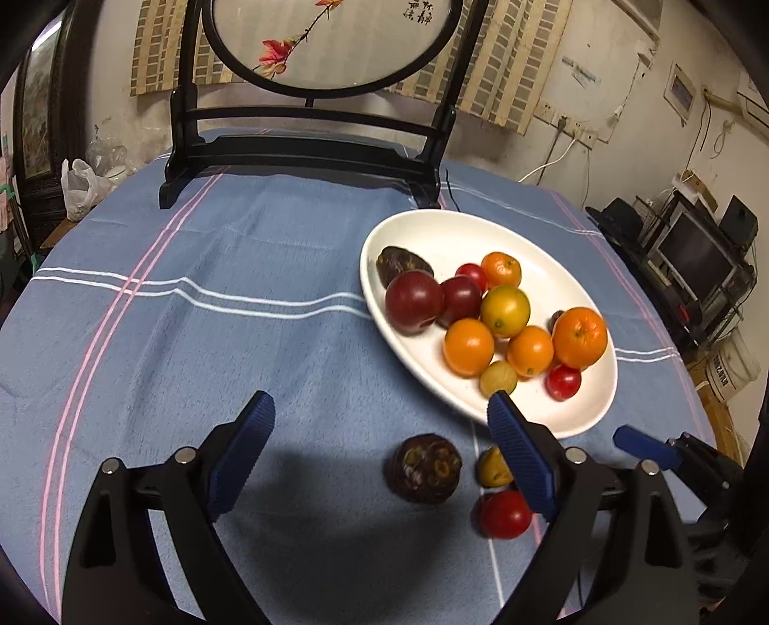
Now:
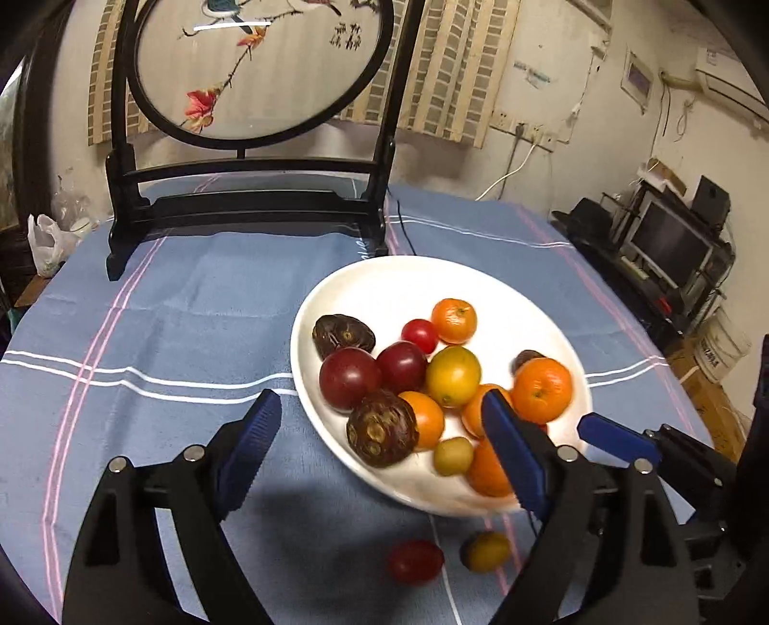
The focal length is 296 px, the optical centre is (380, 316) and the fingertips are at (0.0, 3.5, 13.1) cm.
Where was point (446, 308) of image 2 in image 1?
[496, 259]
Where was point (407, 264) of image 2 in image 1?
[461, 218]
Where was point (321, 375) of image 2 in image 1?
[388, 293]
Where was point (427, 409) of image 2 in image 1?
[480, 335]
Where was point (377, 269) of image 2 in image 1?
[435, 217]
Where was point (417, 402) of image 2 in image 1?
[471, 328]
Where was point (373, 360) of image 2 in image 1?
[438, 284]
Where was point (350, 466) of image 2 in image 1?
[413, 370]
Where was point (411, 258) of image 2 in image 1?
[464, 215]
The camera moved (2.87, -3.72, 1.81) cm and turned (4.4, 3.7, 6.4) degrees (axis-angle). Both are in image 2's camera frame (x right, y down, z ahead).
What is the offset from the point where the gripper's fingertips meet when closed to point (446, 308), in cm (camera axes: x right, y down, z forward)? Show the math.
In image 1: (496, 259)
Lens distortion: too large to triangulate
Depth ≈ 25.1 cm
Right of the camera = (x − centre x) × depth / focal length = (446 − 380) × 25.1 / 296 = 5.6 cm
Down from the camera = (y − centre y) × depth / focal length = (308 − 316) × 25.1 / 296 = -0.7 cm
From the fingertips = (right, down, depth) − fingertips = (5.6, -0.7, 25.1) − (0.0, 3.5, 13.1) = (5.6, -4.2, 12.0) cm
Between the fingers? no
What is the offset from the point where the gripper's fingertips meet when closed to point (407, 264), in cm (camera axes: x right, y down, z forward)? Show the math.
In image 1: (461, 218)
Lens distortion: too large to triangulate
Depth ≈ 30.1 cm
Right of the camera = (x − centre x) × depth / focal length = (407 − 380) × 30.1 / 296 = 2.7 cm
Down from the camera = (y − centre y) × depth / focal length = (264 − 316) × 30.1 / 296 = -5.3 cm
From the fingertips = (right, down, depth) − fingertips = (2.7, -5.3, 30.1) − (0.0, 3.5, 13.1) = (2.7, -8.8, 17.0) cm
Between the fingers? no
